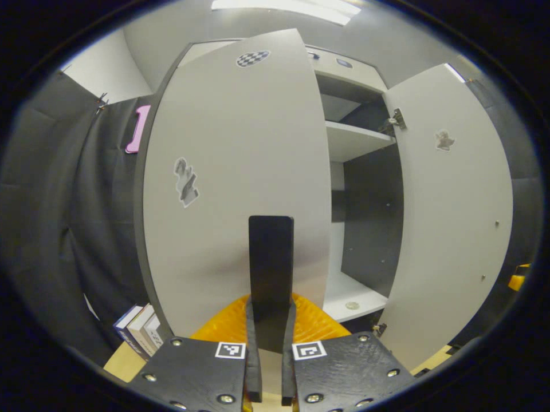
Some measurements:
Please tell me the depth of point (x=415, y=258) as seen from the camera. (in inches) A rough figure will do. 12 in
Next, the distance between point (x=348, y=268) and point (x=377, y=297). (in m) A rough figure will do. 0.20 m
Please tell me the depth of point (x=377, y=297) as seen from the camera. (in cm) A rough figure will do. 39 cm
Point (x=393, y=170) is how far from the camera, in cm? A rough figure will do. 39 cm
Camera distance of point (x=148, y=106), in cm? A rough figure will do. 68 cm
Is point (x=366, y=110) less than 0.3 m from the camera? nope
